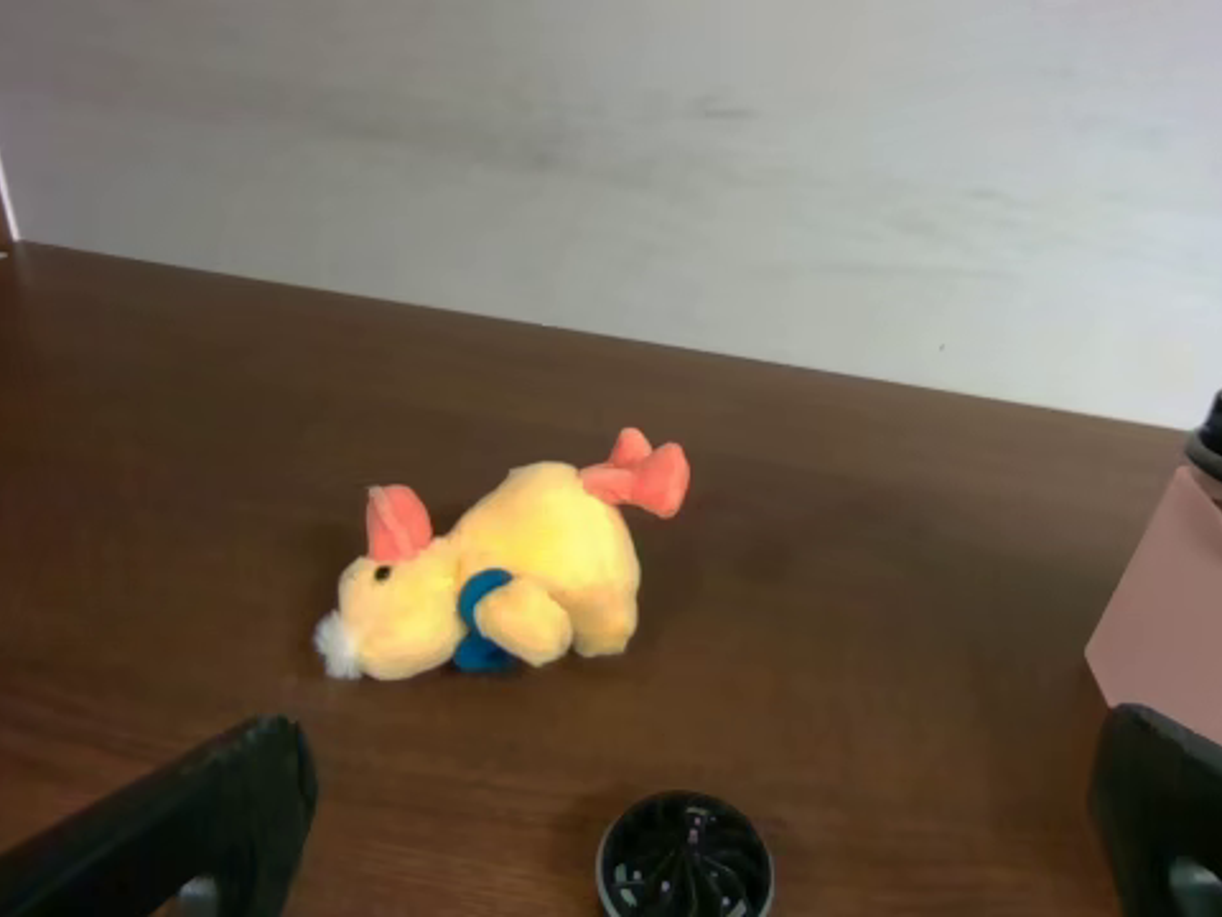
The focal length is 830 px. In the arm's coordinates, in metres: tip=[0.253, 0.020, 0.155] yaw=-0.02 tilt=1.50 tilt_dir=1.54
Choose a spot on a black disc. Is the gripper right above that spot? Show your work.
Black disc: pixel (686, 864)
Spot straight below the gripper: below the image
Gap right in the image ≈ 0.014 m
Gap up in the image ≈ 0.081 m
Image right, in the arm's axes = (cos(yaw), sin(yaw)) = (cos(-0.02), sin(-0.02)) = (1.000, -0.020)
Image up, in the arm's axes = (-sin(yaw), cos(yaw)) = (0.020, 1.000)
Move = gap right × image right + gap up × image up = 0.014 × (1.000, -0.020) + 0.081 × (0.020, 1.000) = (0.016, 0.081) m
Goal = tip + move = (0.253, 0.020) + (0.016, 0.081) = (0.269, 0.101) m
Distance to move = √(0.016² + 0.081²) = 0.083 m
Lined up (within 0.02 m)? 0.083 ≥ 0.02, so no
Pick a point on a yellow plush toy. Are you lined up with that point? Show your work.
Yellow plush toy: pixel (482, 597)
Spot straight below the gripper: below the image
Gap right in the image ≈ -0.065 m
Gap up in the image ≈ 0.170 m
Image right, in the arm's axes = (cos(yaw), sin(yaw)) = (cos(-0.02), sin(-0.02)) = (1.000, -0.020)
Image up, in the arm's axes = (-sin(yaw), cos(yaw)) = (0.020, 1.000)
Move = gap right × image right + gap up × image up = -0.065 × (1.000, -0.020) + 0.170 × (0.020, 1.000) = (-0.062, 0.171) m
Goal = tip + move = (0.253, 0.020) + (-0.062, 0.171) = (0.191, 0.191) m
Distance to move = √((-0.062)² + 0.171²) = 0.182 m
Lined up (within 0.02 m)? 0.182 ≥ 0.02, so no
